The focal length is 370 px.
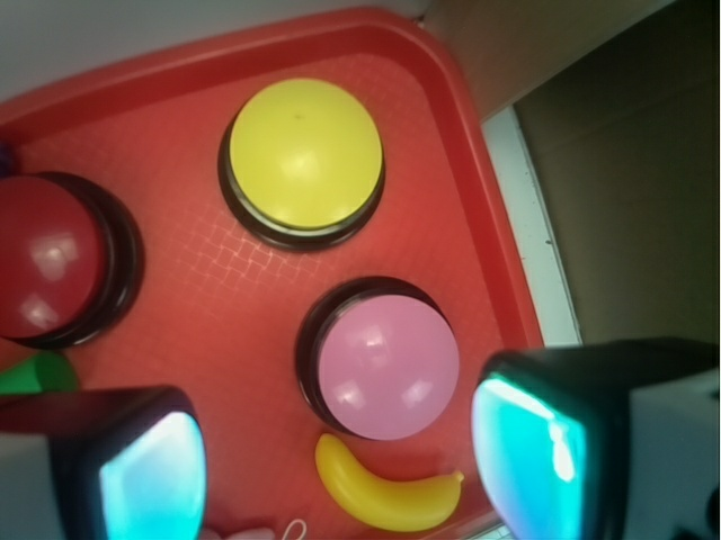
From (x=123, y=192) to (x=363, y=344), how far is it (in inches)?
5.67

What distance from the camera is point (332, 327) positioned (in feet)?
0.57

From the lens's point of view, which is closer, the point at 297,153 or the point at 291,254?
the point at 297,153

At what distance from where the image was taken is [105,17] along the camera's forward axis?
14.8 centimetres

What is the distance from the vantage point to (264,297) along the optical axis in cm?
19.8

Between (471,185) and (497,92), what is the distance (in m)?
0.05

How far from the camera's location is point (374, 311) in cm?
17.5

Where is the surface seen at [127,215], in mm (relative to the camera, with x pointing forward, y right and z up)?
(182, -107, 30)

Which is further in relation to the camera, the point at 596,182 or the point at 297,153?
the point at 596,182

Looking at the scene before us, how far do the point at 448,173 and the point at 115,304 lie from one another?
0.19 metres

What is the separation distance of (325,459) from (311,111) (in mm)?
168

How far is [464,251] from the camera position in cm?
21.9

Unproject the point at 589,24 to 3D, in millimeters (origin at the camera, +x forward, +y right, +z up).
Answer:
(127, 93, 94)

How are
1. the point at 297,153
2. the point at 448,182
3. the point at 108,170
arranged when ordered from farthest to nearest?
the point at 448,182 > the point at 108,170 > the point at 297,153

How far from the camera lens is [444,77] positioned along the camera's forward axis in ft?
0.66

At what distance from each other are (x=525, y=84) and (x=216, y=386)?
0.21 metres

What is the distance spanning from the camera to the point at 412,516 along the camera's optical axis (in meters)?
0.19

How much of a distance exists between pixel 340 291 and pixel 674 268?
168 millimetres

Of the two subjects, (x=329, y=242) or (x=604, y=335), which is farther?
(x=604, y=335)

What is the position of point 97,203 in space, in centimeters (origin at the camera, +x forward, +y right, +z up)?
(16.7, -11.4, 3.4)

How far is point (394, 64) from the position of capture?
0.21 metres

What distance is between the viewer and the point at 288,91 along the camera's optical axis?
16.5 centimetres

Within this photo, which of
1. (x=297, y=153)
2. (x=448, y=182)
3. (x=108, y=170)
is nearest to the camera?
(x=297, y=153)
